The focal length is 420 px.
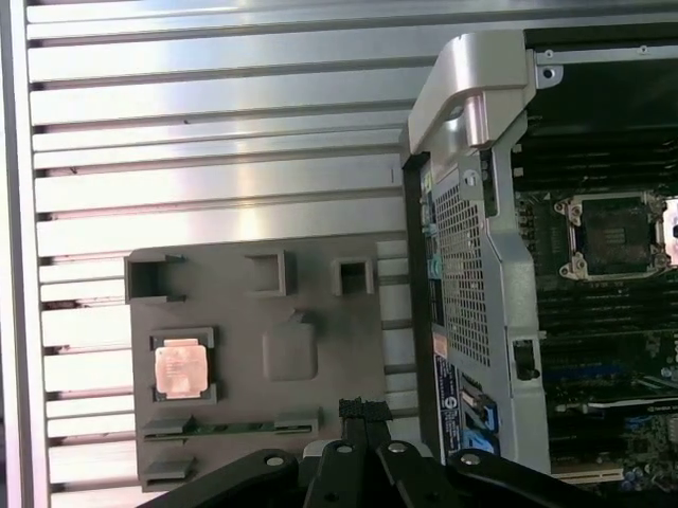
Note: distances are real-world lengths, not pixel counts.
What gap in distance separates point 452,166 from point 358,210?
0.397 ft

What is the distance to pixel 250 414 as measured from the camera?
0.360 metres

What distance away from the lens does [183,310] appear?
0.362m

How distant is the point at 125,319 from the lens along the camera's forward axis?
1.202 ft

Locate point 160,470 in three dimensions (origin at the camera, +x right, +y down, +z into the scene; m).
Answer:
(-0.145, 0.172, 0.338)

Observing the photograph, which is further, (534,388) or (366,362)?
(366,362)

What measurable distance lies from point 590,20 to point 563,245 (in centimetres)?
21.7

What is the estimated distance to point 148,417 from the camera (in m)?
0.356

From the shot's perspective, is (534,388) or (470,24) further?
(470,24)

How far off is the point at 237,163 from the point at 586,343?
34.3 centimetres

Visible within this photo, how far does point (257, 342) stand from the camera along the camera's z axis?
14.28 inches

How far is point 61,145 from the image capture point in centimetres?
37.2

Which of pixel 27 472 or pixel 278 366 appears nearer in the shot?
pixel 278 366

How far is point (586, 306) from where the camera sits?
35.9cm

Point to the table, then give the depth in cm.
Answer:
(213, 159), 37.5 cm

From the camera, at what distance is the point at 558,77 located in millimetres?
216

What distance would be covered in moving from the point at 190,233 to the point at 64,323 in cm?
13.6

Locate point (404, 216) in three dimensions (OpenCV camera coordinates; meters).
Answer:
(0.059, -0.038, 0.376)

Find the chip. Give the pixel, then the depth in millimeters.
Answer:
(181, 368), 345 millimeters
